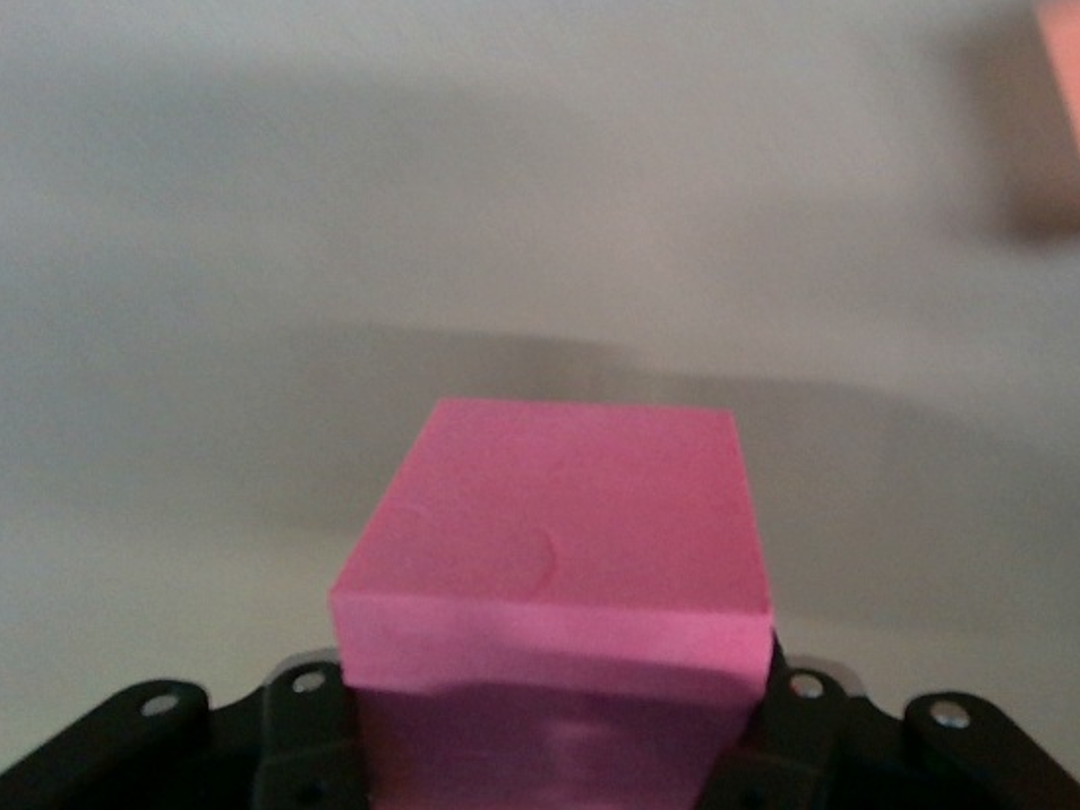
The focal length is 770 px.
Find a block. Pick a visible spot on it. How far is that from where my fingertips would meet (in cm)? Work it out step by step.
Where the fingertips would meet: at (579, 634), depth ≈ 16.4 cm
Block: at (549, 598), depth ≈ 10.6 cm
Ahead = object depth - fingertip depth = 10.6 - 16.4 = -5.8 cm
Right of the fingertips ≈ 0.0 cm
Down from the fingertips ≈ -2.7 cm
Straight-line distance = sqrt(ahead^2 + right^2 + down^2) = sqrt((-5.8)^2 + 0.0^2 + (-2.7)^2) = 6.4 cm
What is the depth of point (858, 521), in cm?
22.3
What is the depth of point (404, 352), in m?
0.218
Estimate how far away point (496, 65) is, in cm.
19.0
